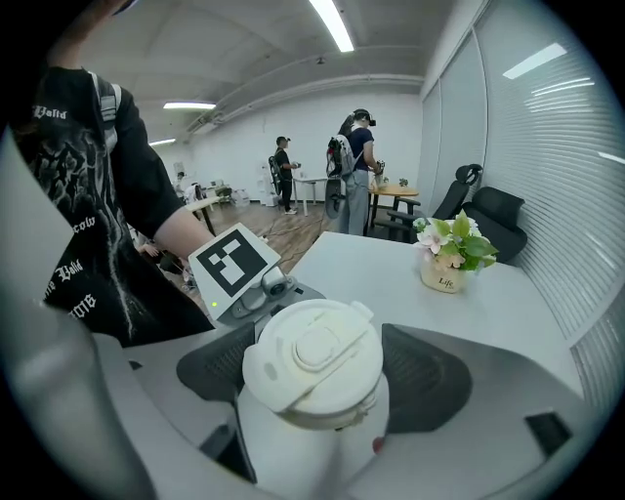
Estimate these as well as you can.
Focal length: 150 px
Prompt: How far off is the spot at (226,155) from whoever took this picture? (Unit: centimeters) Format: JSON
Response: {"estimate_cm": 351}

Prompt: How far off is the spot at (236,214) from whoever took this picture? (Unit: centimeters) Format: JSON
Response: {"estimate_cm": 351}

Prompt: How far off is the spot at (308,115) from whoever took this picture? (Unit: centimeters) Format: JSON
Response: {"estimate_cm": 256}

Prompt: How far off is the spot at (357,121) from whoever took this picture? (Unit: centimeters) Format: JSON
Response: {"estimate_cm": 107}

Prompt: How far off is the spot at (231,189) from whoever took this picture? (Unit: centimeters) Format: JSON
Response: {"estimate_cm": 397}

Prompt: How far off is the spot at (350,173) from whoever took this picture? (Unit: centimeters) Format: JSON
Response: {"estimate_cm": 134}

